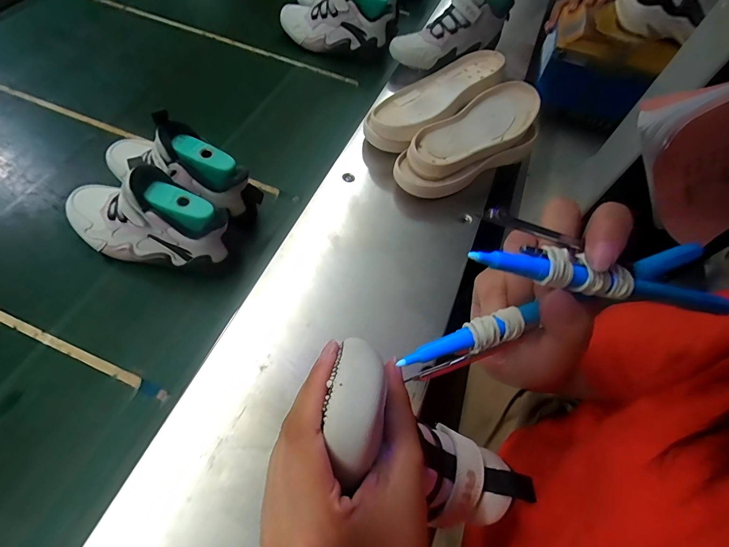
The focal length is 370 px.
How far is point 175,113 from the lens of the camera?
0.60m

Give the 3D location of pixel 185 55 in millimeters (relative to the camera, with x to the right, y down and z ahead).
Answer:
(-321, -390, 657)

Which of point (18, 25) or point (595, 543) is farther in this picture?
point (18, 25)

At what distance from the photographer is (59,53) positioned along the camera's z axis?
0.65 meters

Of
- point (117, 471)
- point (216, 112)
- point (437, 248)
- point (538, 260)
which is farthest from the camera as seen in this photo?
point (216, 112)

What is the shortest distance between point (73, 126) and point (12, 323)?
13.14 inches

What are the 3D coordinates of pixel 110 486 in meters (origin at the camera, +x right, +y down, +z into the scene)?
(-0.247, 0.206, 0.356)

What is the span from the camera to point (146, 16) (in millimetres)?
730

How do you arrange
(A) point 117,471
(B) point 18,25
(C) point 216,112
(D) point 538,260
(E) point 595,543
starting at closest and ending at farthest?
(D) point 538,260, (E) point 595,543, (A) point 117,471, (C) point 216,112, (B) point 18,25

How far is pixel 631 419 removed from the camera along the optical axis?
0.906 feet

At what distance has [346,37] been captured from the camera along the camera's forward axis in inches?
26.88

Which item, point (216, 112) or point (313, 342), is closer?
point (313, 342)

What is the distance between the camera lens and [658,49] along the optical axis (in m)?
0.55

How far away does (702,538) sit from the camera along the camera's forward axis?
0.643 feet

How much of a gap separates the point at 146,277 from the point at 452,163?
0.43m

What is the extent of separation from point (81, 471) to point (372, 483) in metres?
0.35

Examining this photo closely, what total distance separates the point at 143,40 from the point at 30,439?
676mm

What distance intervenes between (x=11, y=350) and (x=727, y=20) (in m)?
0.83

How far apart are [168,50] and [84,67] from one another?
14.3cm

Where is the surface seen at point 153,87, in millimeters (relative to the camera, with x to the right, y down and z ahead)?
(-355, -314, 619)

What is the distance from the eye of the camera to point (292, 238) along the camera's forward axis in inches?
19.08

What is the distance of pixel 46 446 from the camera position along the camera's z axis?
0.37 m

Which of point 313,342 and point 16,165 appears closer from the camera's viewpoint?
point 313,342
